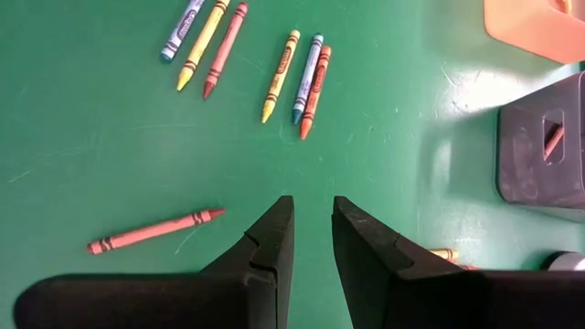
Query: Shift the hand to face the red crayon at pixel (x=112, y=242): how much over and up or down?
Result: 130 mm to the left and 64 mm down
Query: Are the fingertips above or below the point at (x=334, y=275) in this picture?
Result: above
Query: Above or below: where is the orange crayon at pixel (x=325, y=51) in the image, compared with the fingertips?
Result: above
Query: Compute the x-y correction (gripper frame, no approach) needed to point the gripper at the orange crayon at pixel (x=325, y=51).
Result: 21 mm to the right and 55 mm up
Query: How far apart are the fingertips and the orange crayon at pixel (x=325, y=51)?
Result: 205 mm
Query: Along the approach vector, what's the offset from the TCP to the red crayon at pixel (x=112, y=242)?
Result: 69 mm
